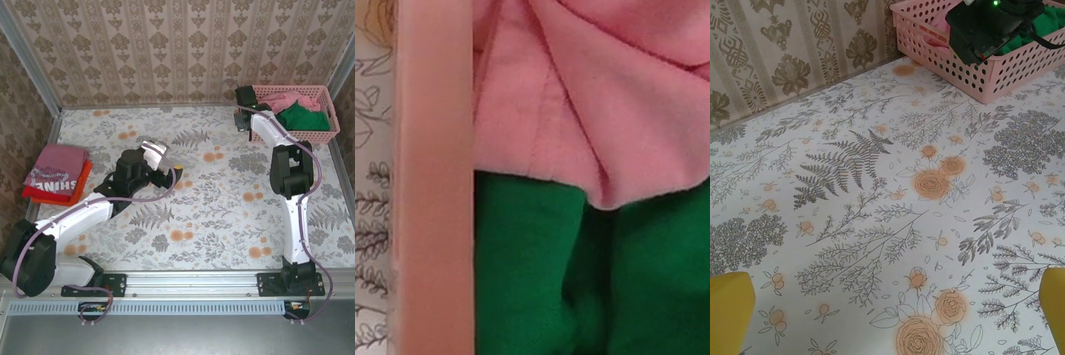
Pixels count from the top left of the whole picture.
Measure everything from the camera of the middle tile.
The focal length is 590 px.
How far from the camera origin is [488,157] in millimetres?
151

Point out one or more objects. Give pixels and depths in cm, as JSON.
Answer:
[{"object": "pink lattice basket", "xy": [432, 180], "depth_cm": 8.4}]

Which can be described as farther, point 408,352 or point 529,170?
point 529,170

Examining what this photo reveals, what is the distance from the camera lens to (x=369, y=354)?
0.15m

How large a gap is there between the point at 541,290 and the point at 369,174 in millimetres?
63

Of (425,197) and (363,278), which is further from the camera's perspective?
(363,278)

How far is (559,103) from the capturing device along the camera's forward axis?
15.4cm

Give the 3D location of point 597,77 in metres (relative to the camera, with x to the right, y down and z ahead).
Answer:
(0.015, -0.023, 0.149)

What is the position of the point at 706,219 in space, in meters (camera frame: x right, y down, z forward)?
(0.044, 0.011, 0.162)

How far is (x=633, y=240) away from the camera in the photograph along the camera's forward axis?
0.16 m

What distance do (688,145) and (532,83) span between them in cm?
4.0

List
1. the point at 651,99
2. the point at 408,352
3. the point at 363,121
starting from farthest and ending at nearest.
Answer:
the point at 363,121 → the point at 651,99 → the point at 408,352

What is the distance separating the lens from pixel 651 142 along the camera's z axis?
152 mm

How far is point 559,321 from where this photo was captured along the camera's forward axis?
137 mm

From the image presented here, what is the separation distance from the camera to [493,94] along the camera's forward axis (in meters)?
0.15

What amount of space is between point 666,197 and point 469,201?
91 mm

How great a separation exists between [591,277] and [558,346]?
28mm

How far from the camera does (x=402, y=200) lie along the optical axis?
8.1 cm
